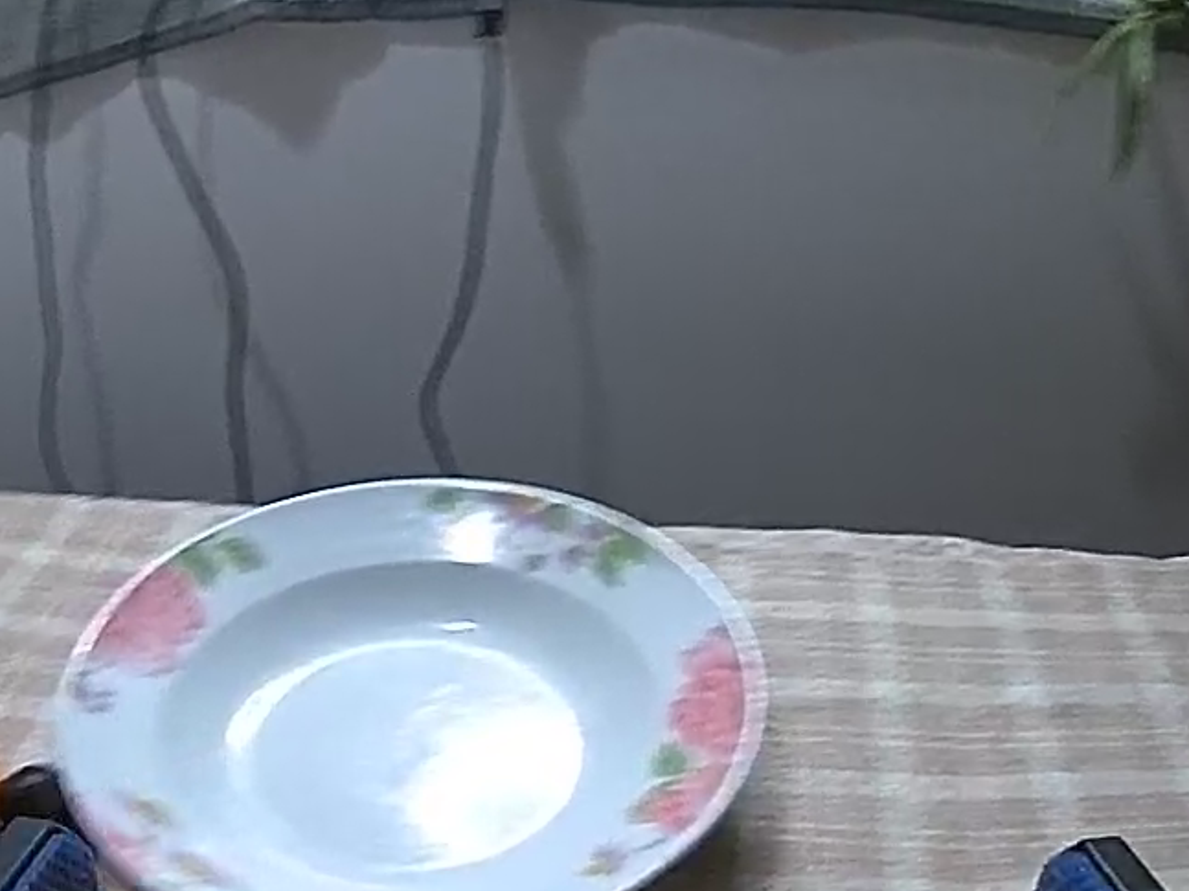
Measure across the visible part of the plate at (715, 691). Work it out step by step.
Physical size ≈ 17.6 cm
Edge pixels: (61, 773), (761, 666)
Apparent size = √((761 - 61)² + (773 - 666)²) = 708 px
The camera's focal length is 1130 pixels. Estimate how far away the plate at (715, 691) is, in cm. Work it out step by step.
Depth = focal length × physical size / apparent size = 1130 × 17.6 / 708 = 28.1 cm
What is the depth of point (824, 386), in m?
0.560
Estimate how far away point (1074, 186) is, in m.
0.489
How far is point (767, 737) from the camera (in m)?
0.312
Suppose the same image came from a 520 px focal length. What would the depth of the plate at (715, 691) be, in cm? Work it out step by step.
Depth = focal length × physical size / apparent size = 520 × 17.6 / 708 = 12.9 cm
